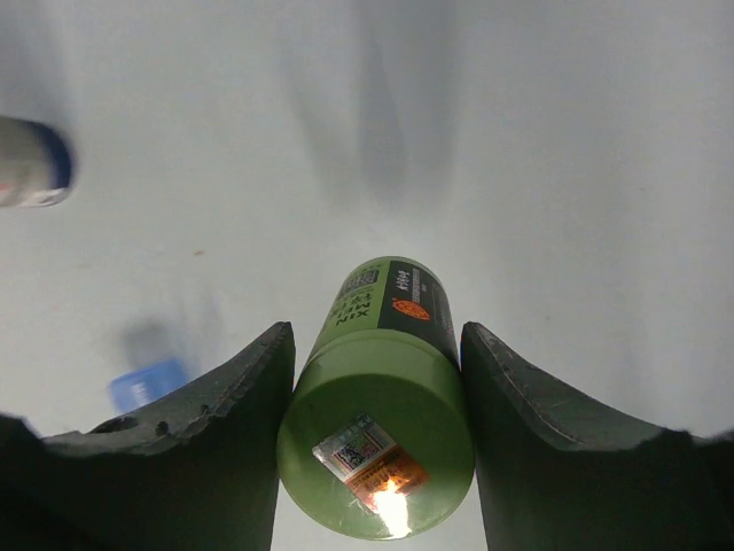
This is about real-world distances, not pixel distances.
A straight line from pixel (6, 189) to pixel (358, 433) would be 9.9 inches long.
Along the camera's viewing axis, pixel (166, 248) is 11.9 inches out.
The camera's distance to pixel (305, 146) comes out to 10.9 inches.
